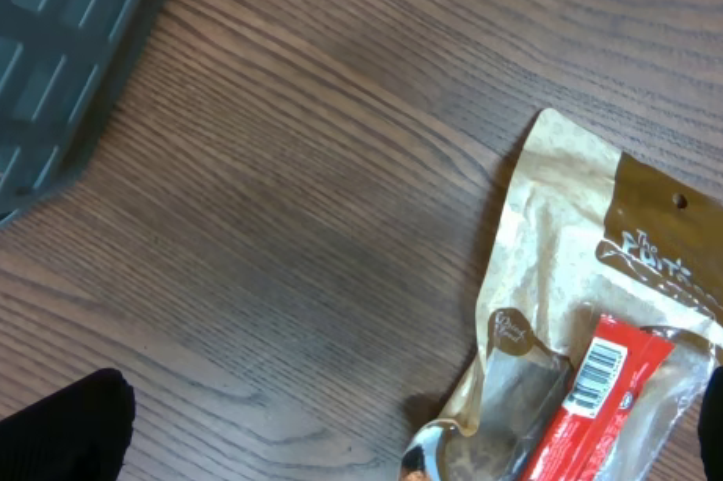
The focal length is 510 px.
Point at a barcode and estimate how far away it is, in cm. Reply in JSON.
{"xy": [606, 356], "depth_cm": 20.3}
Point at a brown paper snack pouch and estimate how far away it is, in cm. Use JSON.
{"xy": [618, 246], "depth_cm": 21.2}
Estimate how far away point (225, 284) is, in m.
0.253
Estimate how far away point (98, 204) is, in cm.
25.1
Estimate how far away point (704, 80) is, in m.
0.239
